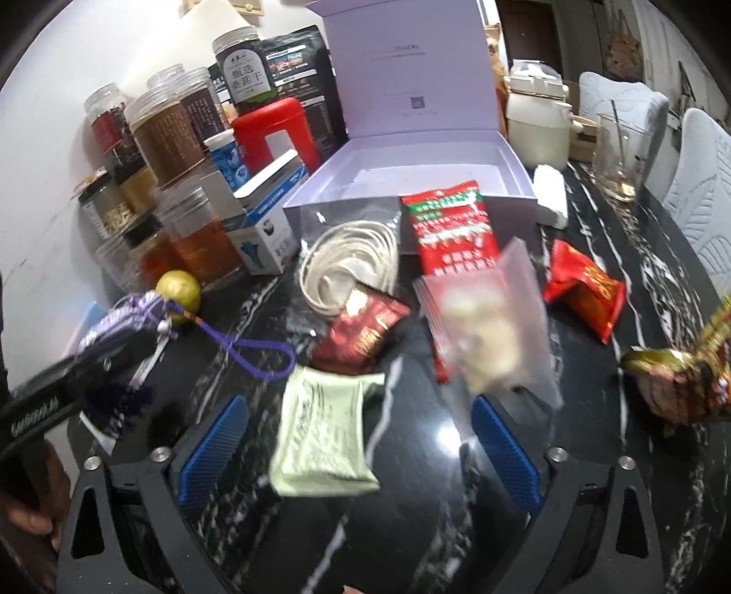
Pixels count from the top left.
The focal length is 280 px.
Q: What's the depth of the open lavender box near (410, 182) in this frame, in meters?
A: 0.336 m from the camera.
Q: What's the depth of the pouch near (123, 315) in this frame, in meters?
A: 0.126 m from the camera.
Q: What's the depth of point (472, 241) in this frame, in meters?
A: 0.170 m from the camera.
